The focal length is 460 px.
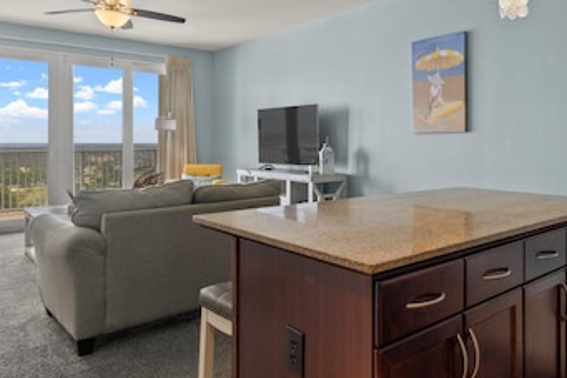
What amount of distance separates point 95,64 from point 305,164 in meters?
3.36

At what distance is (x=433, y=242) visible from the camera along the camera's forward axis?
113cm

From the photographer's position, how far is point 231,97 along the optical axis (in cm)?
707

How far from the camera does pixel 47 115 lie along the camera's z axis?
6351mm

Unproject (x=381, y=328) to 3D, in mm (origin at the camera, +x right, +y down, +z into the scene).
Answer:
(223, 302, 1038)

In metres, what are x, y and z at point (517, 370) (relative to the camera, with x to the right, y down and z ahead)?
(0.72, 0.54, 1.39)

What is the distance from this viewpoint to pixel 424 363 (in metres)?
1.13

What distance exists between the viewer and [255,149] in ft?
21.6

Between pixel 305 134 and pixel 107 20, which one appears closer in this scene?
pixel 107 20

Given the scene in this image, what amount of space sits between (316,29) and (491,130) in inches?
104

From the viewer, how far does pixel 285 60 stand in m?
5.94

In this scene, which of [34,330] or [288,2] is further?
[288,2]

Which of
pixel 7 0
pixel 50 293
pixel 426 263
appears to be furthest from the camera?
pixel 7 0

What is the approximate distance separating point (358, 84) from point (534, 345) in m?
3.77

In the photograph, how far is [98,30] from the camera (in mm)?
6097

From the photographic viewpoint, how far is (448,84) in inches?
151

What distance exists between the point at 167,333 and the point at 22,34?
479 centimetres

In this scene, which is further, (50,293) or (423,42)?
(423,42)

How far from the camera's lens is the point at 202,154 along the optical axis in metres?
7.58

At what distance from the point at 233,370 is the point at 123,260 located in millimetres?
1348

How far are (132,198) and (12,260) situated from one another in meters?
2.66

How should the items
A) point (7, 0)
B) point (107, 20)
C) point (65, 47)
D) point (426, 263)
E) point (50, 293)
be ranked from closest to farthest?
point (426, 263)
point (50, 293)
point (107, 20)
point (7, 0)
point (65, 47)

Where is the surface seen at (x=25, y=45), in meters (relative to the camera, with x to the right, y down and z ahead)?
(-3.18, -1.83, 6.06)
